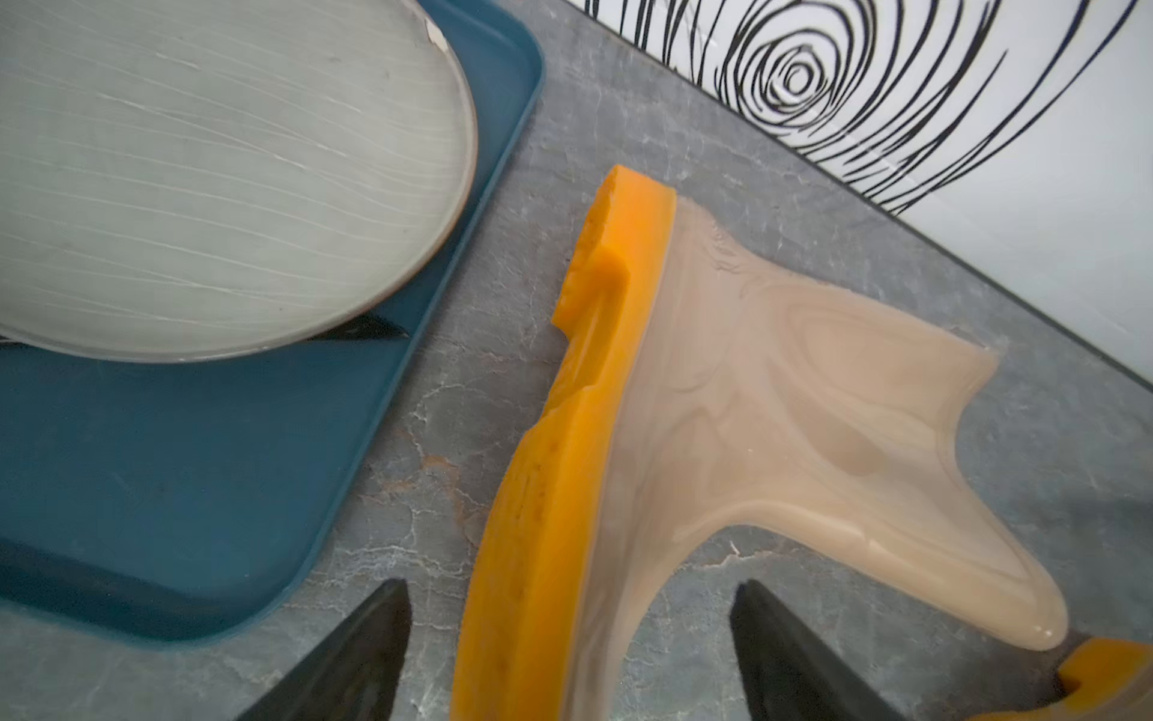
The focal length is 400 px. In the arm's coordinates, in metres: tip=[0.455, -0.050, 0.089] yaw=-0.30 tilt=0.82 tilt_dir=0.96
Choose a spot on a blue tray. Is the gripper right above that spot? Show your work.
Blue tray: at (187, 475)
Spot straight below the gripper: (573, 592)
Gap right in the picture ≈ -0.118 m
Gap up in the picture ≈ 0.027 m
Picture right, in the arm's axes = (cos(yaw), sin(yaw)) = (cos(-0.30), sin(-0.30)) = (0.955, -0.296)
Picture up, in the arm's axes = (-sin(yaw), cos(yaw)) = (0.296, 0.955)
Move = gap right · picture right + gap up · picture up = -0.118 · (0.955, -0.296) + 0.027 · (0.296, 0.955) = (-0.105, 0.061) m
New position = tip + move = (0.455, -0.050) + (-0.105, 0.061) = (0.350, 0.011) m
Distance to move = √((-0.105)² + 0.061²) = 0.121 m
Lined up (within 0.02 m)? 0.121 ≥ 0.02, so no
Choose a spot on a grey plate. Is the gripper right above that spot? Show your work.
Grey plate: at (217, 176)
Spot straight below the gripper: (573, 592)
Gap right in the picture ≈ -0.129 m
Gap up in the picture ≈ 0.138 m
Picture right, in the arm's axes = (cos(yaw), sin(yaw)) = (cos(-0.30), sin(-0.30)) = (0.955, -0.296)
Picture up, in the arm's axes = (-sin(yaw), cos(yaw)) = (0.296, 0.955)
Move = gap right · picture right + gap up · picture up = -0.129 · (0.955, -0.296) + 0.138 · (0.296, 0.955) = (-0.082, 0.170) m
New position = tip + move = (0.455, -0.050) + (-0.082, 0.170) = (0.373, 0.120) m
Distance to move = √((-0.082)² + 0.170²) = 0.189 m
Lined up (within 0.02 m)? 0.189 ≥ 0.02, so no
